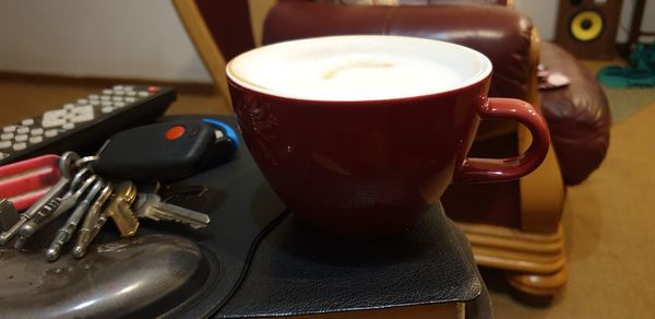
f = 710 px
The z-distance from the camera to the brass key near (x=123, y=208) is 32 centimetres.
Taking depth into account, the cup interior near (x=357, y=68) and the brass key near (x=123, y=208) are 13 centimetres apart.
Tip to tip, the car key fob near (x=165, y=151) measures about 7 centimetres.
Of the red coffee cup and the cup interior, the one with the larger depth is the cup interior.
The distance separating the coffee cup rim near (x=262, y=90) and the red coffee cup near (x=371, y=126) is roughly 5 centimetres.
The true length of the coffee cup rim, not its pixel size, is 11 centimetres.
